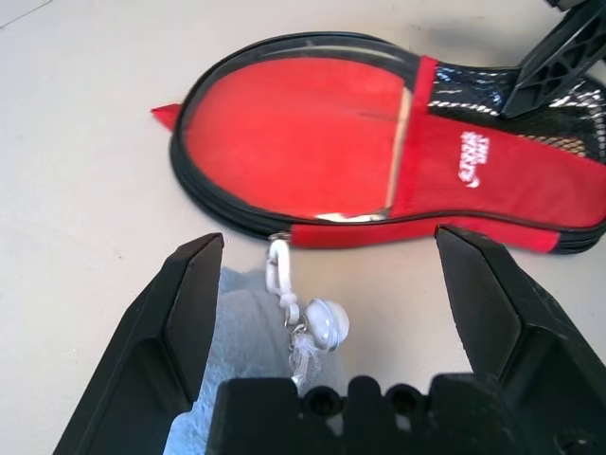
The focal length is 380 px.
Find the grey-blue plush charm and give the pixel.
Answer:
(237, 322)

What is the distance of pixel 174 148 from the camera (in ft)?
0.770

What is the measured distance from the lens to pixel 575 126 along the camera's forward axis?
0.248 m

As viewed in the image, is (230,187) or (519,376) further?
(230,187)

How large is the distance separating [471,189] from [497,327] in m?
0.145

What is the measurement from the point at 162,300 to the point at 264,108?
182 mm

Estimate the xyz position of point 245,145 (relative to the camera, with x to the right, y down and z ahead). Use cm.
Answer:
(-3.5, -5.2, 22.9)

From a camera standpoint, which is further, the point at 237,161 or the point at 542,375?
the point at 237,161

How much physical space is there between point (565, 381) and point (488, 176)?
6.56 inches

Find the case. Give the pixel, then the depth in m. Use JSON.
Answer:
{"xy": [472, 217], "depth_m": 0.206}

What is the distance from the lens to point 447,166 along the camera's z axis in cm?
21.7

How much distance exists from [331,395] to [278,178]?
0.166 meters

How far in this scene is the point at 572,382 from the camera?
0.068 m

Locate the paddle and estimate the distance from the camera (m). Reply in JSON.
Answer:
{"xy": [293, 142], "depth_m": 0.229}

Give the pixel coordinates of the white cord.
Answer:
(279, 269)

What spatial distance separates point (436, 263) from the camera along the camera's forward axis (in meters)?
0.214

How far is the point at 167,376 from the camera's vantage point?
82mm

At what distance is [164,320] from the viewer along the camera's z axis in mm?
80

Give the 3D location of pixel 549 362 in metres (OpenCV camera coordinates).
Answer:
(0.049, 0.026, 0.074)

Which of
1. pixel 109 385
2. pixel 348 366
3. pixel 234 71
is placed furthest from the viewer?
pixel 234 71

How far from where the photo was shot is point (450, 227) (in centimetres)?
11.8
